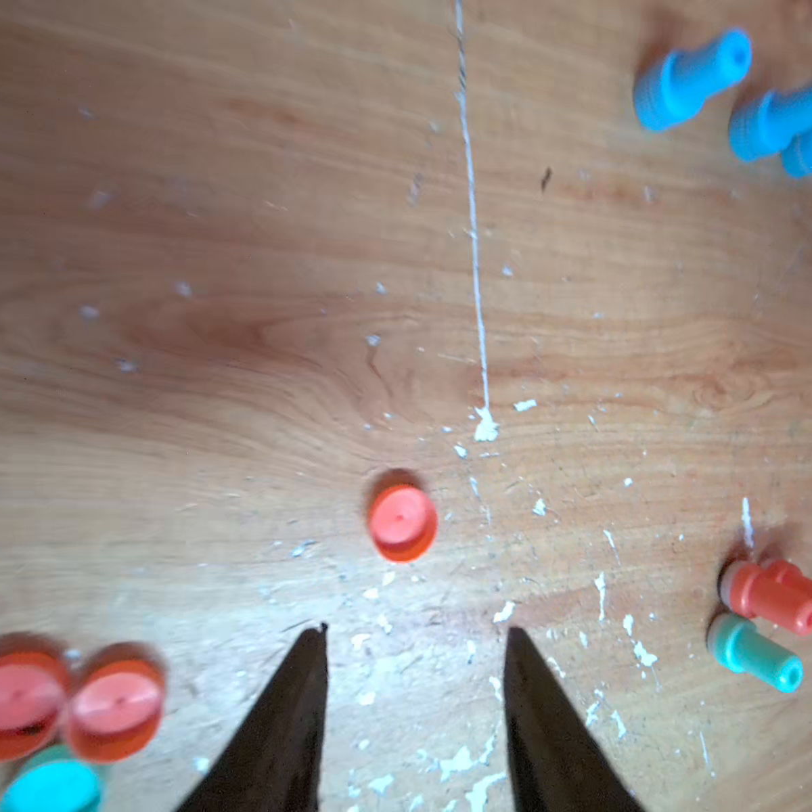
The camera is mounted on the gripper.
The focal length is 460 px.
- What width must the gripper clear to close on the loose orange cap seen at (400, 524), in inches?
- I'd estimate 1.0 in.
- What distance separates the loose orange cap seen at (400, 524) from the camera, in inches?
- 6.9 in.
